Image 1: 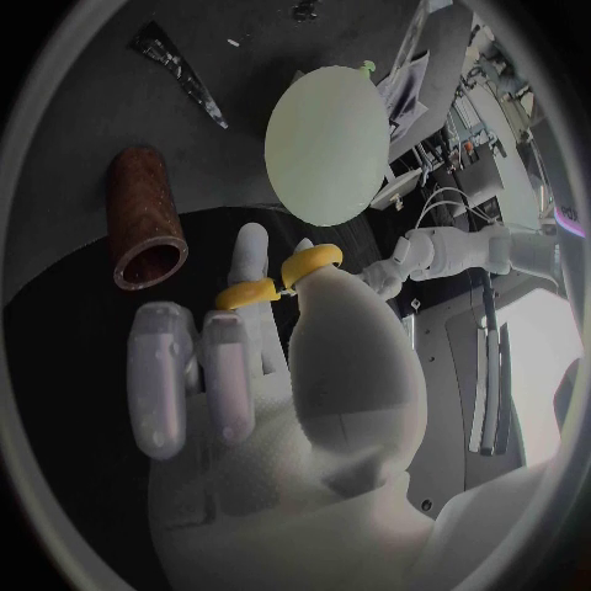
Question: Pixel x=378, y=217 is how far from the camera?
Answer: 2.481m

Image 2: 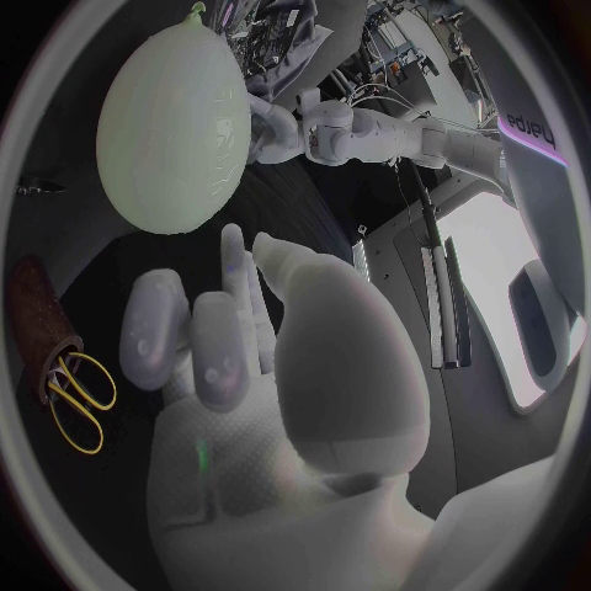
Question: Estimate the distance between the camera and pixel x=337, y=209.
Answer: 2.729m

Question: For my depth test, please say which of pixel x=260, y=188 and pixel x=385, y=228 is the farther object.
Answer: Pixel x=385, y=228

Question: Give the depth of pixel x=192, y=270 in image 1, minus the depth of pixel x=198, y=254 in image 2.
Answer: -0.154m

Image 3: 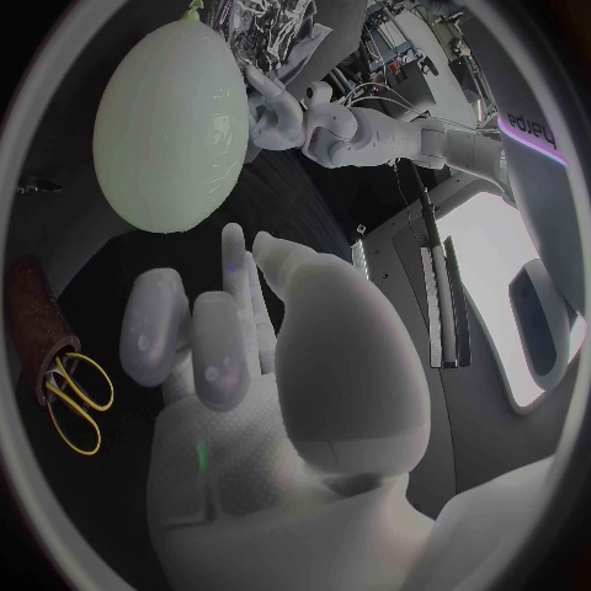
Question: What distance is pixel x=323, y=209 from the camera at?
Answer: 2.423m

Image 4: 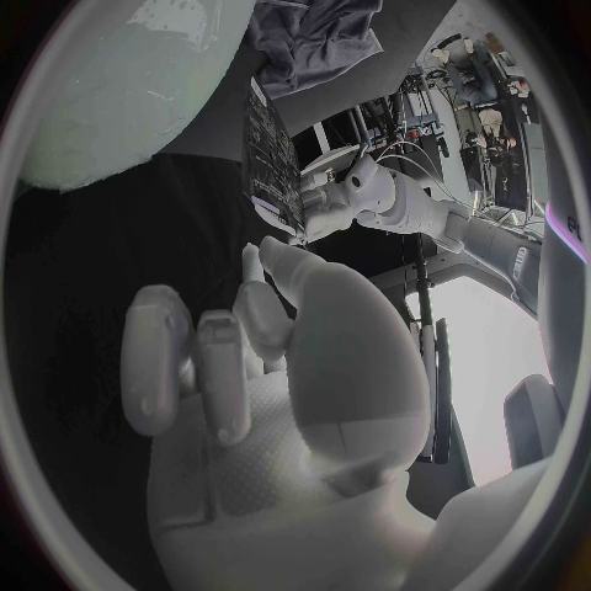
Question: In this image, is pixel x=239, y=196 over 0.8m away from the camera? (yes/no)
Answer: Yes

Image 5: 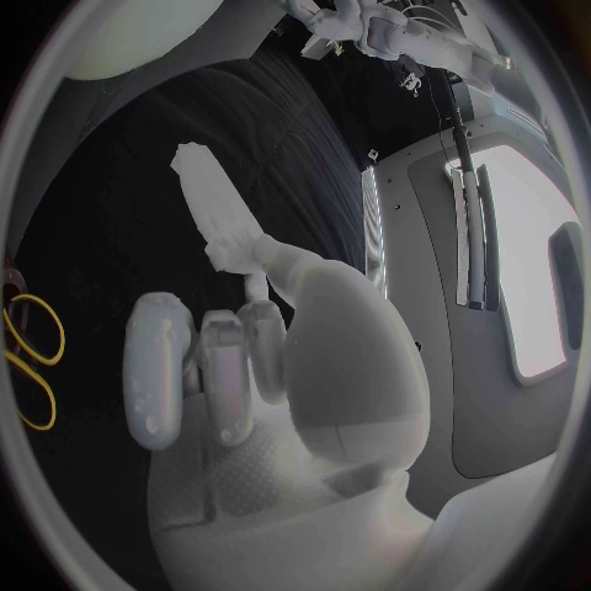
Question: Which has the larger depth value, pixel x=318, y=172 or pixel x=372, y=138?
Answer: Pixel x=372, y=138

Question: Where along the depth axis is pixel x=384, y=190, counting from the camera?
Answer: 1.912m

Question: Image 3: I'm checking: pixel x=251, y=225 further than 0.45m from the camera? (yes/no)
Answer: Yes

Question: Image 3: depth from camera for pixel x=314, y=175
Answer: 2.504m

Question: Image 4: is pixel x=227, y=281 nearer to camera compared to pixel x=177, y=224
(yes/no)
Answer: No

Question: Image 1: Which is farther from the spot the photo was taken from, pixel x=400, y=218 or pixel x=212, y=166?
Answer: Pixel x=400, y=218

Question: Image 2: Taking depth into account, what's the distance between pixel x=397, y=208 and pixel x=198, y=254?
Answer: 2.991m

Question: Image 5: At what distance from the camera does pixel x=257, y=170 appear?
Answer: 0.756m

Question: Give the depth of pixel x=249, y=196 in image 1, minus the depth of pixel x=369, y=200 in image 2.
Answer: -2.117m

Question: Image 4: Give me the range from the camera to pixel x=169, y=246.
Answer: 0.516m

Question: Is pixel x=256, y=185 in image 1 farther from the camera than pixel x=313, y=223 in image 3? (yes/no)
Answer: No

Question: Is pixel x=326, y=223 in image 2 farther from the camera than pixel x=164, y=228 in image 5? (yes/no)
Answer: Yes

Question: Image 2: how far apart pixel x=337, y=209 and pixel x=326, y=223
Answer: 0.646m

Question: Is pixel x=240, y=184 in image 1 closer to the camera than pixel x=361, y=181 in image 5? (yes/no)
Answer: Yes

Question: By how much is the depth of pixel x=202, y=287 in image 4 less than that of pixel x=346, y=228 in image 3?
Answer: 2.211m

